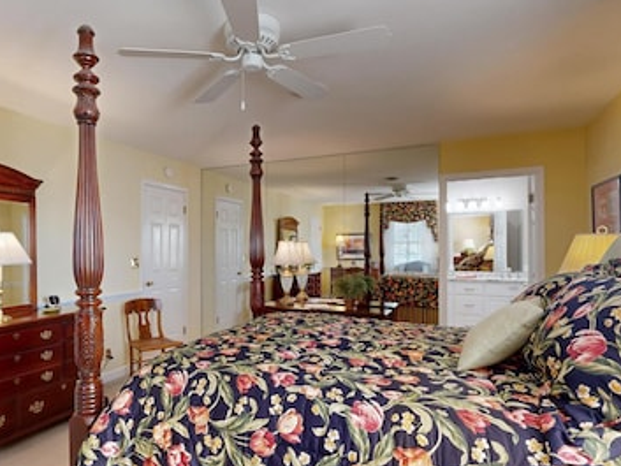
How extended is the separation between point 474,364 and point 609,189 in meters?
2.74

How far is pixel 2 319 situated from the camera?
258 cm

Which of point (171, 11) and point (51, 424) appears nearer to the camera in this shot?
point (171, 11)

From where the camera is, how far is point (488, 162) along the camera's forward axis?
14.9 ft

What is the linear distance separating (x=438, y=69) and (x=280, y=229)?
285 centimetres

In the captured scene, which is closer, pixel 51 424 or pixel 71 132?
pixel 51 424

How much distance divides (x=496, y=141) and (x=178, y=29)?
3.47 metres

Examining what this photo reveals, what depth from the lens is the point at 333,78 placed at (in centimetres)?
276

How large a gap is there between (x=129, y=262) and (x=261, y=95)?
2.35 m

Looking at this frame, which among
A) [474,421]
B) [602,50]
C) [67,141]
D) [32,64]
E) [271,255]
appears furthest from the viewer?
[271,255]

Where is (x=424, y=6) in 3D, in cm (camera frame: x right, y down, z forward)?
(48, -101, 206)

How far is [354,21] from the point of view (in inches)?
84.5

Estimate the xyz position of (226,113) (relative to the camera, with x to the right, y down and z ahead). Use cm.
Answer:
(-70, -95, 334)

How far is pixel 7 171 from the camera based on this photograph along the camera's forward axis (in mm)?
2862

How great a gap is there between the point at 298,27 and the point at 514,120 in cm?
252

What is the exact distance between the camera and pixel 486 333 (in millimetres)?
1588

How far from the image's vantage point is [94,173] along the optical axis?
63.6 inches

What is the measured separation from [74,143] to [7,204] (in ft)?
2.95

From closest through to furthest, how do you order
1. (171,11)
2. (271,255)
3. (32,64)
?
(171,11)
(32,64)
(271,255)

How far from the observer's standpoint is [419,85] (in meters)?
3.00

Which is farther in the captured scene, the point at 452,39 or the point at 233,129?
the point at 233,129

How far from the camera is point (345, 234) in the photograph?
4960 mm

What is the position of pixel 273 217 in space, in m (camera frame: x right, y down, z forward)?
(-0.51, -0.19, 5.26)
